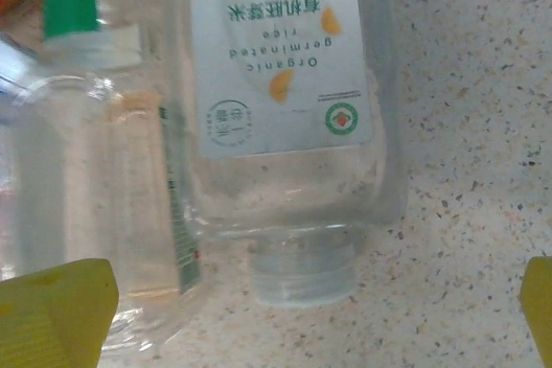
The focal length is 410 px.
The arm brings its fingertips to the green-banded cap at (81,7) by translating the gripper 90 mm to the left, 44 mm up and 91 mm forward.
